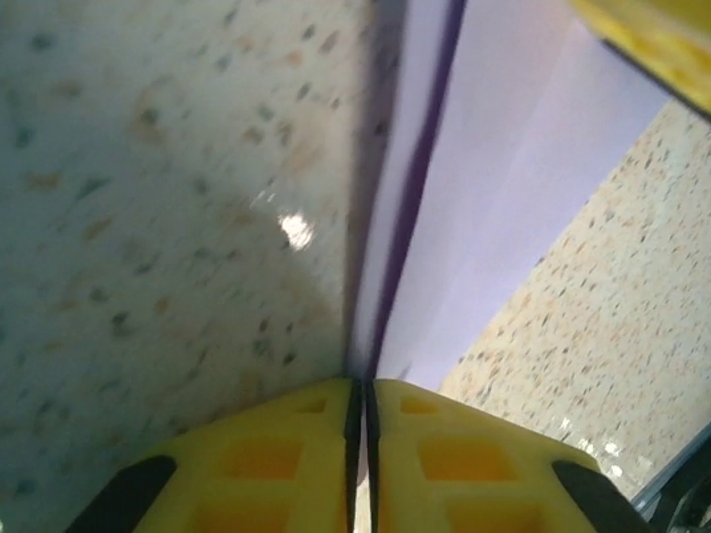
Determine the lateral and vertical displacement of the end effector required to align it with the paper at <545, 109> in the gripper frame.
0.034 metres to the right and 0.046 metres up.
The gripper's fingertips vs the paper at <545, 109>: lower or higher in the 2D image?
Lower.
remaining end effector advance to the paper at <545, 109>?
About 0.029 metres.
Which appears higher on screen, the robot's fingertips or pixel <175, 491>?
The robot's fingertips.
